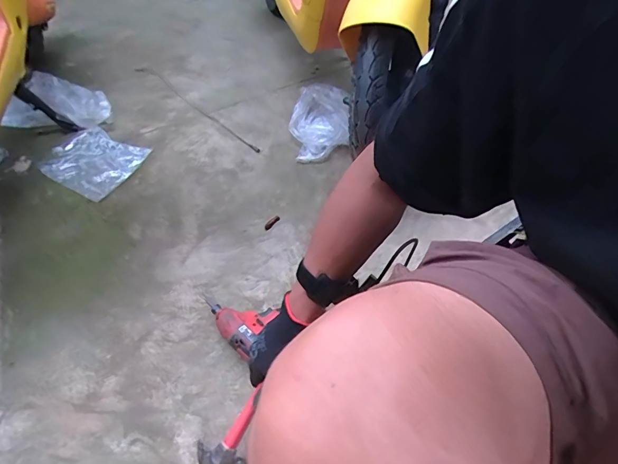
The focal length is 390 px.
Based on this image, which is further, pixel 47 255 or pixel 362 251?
pixel 47 255

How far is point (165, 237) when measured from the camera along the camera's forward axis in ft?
2.57

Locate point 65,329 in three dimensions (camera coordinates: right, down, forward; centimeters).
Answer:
(-40.4, 16.2, 64.6)

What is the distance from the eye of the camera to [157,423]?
0.57 m

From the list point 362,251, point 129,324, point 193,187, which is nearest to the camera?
point 362,251

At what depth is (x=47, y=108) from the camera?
36.08 inches

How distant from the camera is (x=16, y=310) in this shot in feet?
2.21

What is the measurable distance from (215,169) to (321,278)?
0.59 metres

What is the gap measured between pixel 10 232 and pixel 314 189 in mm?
602

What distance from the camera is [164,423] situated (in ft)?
1.86

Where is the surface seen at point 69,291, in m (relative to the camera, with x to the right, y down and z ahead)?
(-0.432, 0.108, 0.703)

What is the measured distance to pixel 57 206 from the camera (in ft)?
2.67

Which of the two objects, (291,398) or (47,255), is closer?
(291,398)

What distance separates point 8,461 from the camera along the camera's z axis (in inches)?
20.64

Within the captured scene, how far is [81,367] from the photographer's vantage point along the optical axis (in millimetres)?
615

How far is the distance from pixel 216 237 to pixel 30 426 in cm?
40.9

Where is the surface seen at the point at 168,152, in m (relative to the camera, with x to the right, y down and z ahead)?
(-0.344, -0.195, 0.955)

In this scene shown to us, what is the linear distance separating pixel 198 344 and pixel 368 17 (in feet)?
1.89

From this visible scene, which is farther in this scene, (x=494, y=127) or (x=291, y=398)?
(x=494, y=127)

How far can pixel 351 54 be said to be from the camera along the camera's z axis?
59.6cm

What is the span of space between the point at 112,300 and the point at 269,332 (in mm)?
352

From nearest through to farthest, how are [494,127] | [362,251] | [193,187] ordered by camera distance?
[494,127]
[362,251]
[193,187]

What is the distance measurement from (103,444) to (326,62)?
1035 millimetres
